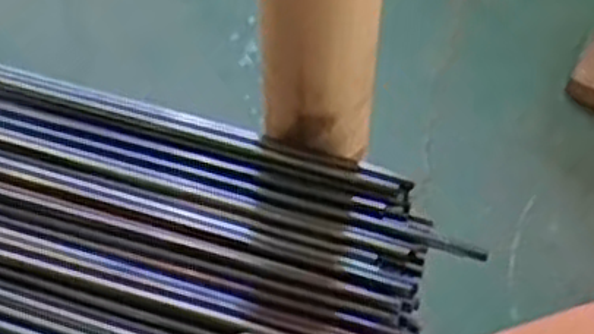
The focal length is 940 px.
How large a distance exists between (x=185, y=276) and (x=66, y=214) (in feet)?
0.359

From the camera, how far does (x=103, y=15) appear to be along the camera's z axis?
199.8cm

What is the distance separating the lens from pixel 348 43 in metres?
0.680

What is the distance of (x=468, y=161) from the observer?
1.839 metres

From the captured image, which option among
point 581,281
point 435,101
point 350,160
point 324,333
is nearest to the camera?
point 324,333

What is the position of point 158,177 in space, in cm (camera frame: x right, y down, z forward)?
(-11.0, 0.9, 73.9)

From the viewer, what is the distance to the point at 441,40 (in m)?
2.166

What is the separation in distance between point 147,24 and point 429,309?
83.1 cm

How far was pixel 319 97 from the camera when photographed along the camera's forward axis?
716 mm

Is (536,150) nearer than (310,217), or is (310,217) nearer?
(310,217)

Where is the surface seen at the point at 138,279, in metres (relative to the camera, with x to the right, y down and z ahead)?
(-0.119, 0.084, 0.693)

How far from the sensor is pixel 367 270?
687 millimetres

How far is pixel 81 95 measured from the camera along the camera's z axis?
0.782m

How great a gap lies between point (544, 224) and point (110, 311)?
4.118 ft

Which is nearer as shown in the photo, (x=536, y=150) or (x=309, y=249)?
(x=309, y=249)

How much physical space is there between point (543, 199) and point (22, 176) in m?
1.265

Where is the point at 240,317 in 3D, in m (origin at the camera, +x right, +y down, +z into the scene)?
(-0.041, 0.110, 0.677)

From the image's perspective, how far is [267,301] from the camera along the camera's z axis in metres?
0.683

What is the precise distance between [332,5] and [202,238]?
20.1cm

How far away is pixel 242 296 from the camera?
68.6 cm

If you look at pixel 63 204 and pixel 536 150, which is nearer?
pixel 63 204

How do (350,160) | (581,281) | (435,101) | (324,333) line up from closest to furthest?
1. (324,333)
2. (350,160)
3. (581,281)
4. (435,101)
